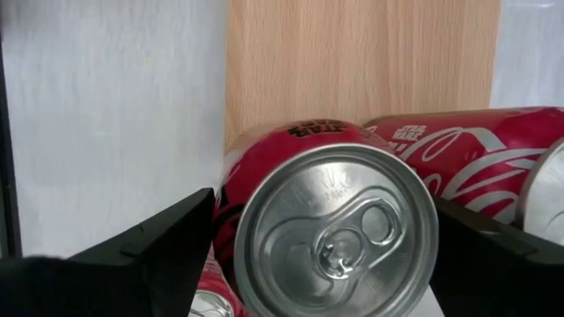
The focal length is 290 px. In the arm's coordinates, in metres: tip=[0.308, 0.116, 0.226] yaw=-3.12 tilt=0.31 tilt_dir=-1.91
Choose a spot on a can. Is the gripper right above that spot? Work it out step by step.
Can: pixel (326, 240)
Where the gripper would land: (308, 207)
Error right in the picture: about -0.003 m
Error up in the picture: about -0.001 m
Picture right, in the arm's axes = (cos(yaw), sin(yaw)) = (cos(-3.12), sin(-3.12)) = (-1.000, -0.022)
Picture up, in the arm's axes = (-sin(yaw), cos(yaw)) = (0.022, -1.000)
Move = error right * picture right + error up * picture up = -0.003 * (-1.000, -0.022) + (-0.001) * (0.022, -1.000) = (0.003, 0.001) m
Goal = tip + move = (0.308, 0.116) + (0.003, 0.001) = (0.311, 0.117) m
Length of the move = sqrt(0.003^2 + 0.001^2) = 0.003 m
Lined up (within 0.02 m)? 0.003 < 0.02, so yes
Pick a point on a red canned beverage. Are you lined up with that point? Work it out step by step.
Red canned beverage: pixel (216, 303)
Where the gripper would land: (308, 207)
Error right in the picture: about -0.048 m
Error up in the picture: about -0.101 m
Picture right, in the arm's axes = (cos(yaw), sin(yaw)) = (cos(-3.12), sin(-3.12)) = (-1.000, -0.022)
Picture up, in the arm's axes = (-sin(yaw), cos(yaw)) = (0.022, -1.000)
Move = error right * picture right + error up * picture up = -0.048 * (-1.000, -0.022) + (-0.101) * (0.022, -1.000) = (0.046, 0.102) m
Goal = tip + move = (0.308, 0.116) + (0.046, 0.102) = (0.354, 0.218) m
Length of the move = sqrt(0.046^2 + 0.102^2) = 0.112 m
Lined up (within 0.02 m)? 0.112 >= 0.02, so no
